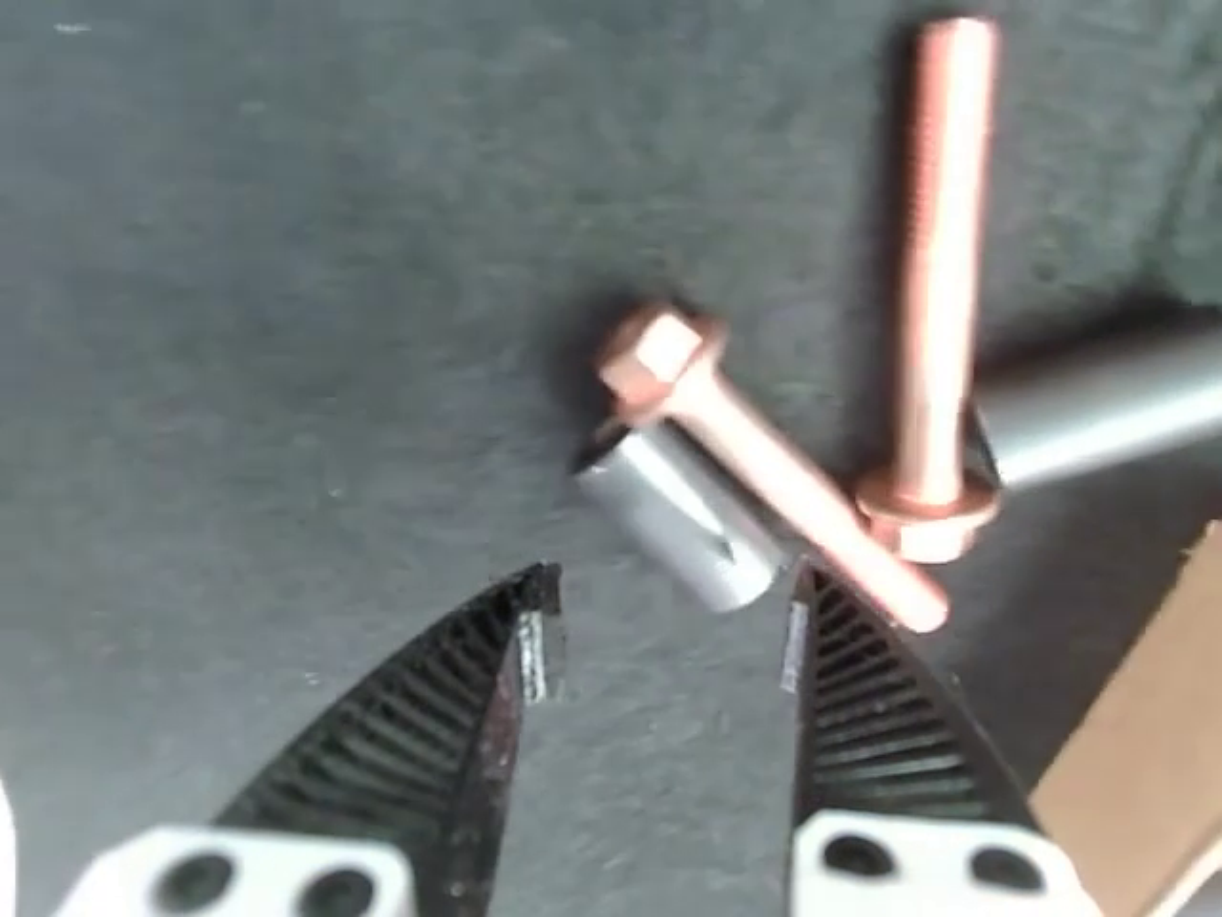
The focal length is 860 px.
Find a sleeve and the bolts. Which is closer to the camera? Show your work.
Sleeve: at (680, 511), depth ≈ 15.6 cm
Bolts: at (944, 232), depth ≈ 13.5 cm
Depths: 13.5 < 15.6
Closer: bolts
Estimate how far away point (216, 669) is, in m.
0.197
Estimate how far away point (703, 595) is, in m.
0.167
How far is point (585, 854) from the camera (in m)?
0.221
